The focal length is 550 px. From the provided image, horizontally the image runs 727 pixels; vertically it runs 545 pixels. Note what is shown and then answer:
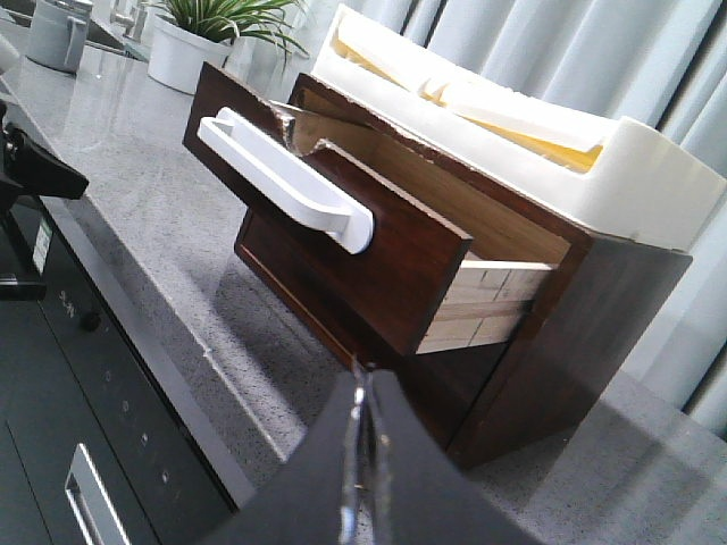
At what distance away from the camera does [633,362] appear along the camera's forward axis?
843mm

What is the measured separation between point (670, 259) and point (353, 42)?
0.347m

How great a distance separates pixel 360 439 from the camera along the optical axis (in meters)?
0.088

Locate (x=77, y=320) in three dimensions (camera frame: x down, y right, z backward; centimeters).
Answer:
(6.9, -33.3, -64.4)

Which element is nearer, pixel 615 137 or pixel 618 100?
pixel 615 137

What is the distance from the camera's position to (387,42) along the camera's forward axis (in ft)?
1.647

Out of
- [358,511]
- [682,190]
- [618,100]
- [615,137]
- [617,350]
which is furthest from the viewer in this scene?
[618,100]

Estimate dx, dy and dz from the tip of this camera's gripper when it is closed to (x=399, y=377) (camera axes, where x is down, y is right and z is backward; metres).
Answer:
(0.064, 0.025, -0.340)

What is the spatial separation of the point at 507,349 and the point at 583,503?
180 mm

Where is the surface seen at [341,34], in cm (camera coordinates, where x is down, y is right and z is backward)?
(-21.7, -2.5, -53.7)

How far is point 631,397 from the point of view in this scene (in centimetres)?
73.6

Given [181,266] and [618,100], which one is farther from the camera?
[618,100]

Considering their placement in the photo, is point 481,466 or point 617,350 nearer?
point 481,466

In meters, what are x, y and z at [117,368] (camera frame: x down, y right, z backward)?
(0.109, -0.254, -0.569)

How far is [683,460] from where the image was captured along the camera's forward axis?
63.0 centimetres

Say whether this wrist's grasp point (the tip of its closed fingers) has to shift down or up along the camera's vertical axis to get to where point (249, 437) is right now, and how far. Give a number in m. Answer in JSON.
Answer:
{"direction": "down", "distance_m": 0.093}

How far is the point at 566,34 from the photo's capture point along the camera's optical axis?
971mm

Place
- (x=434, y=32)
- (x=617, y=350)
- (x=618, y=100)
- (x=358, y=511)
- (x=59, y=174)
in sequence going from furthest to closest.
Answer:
1. (x=434, y=32)
2. (x=618, y=100)
3. (x=617, y=350)
4. (x=59, y=174)
5. (x=358, y=511)

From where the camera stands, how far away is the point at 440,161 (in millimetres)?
439

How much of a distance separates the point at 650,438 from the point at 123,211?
25.42 inches

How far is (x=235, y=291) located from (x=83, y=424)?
0.813 feet

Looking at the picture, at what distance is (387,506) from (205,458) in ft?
1.420

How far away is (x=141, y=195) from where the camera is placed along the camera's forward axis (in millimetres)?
661

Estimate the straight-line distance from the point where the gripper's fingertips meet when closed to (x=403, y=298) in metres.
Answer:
0.202

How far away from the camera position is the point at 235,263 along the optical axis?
60.1cm

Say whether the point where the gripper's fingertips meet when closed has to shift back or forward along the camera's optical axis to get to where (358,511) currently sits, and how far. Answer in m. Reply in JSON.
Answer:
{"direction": "back", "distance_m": 0.039}

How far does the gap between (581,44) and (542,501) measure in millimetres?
728
